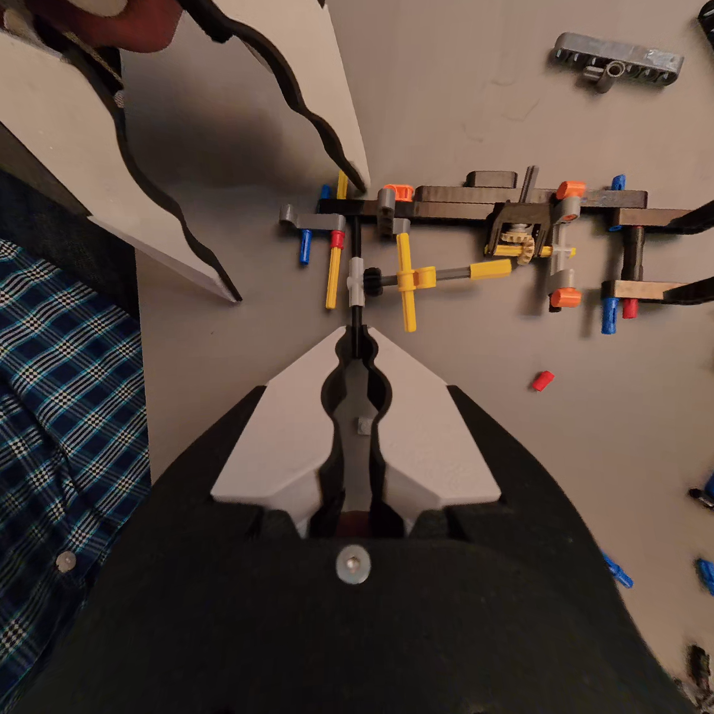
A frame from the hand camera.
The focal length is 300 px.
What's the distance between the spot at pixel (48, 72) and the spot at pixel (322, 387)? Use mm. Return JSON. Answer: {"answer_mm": 109}
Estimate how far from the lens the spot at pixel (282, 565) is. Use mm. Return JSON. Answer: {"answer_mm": 49}
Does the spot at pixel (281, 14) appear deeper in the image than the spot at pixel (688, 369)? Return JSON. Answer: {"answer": false}
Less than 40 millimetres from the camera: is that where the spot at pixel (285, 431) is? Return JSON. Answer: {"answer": false}
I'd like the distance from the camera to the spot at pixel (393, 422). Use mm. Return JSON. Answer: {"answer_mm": 82}
